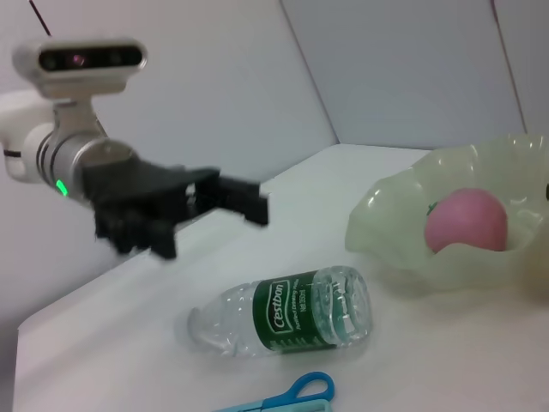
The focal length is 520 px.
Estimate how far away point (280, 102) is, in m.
0.905
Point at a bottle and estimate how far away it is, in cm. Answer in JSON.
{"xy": [317, 309], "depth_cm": 39.4}
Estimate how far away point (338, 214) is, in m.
0.663
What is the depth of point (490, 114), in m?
0.606
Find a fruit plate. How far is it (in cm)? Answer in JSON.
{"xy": [508, 166], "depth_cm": 50.2}
